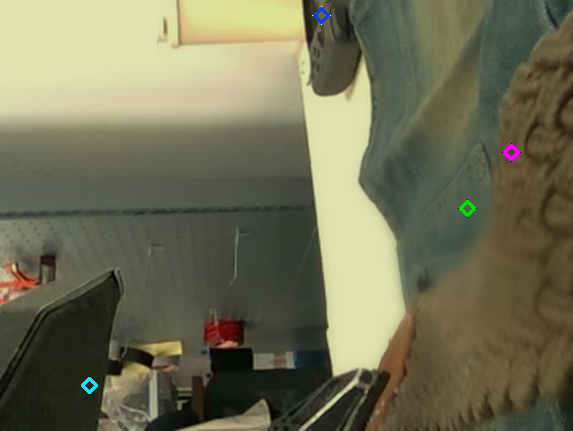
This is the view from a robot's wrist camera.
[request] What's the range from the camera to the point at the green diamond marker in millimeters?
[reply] approximately 350 mm
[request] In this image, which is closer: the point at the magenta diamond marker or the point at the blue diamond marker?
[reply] the point at the magenta diamond marker
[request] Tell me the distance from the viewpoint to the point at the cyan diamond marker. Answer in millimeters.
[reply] approximately 87 mm
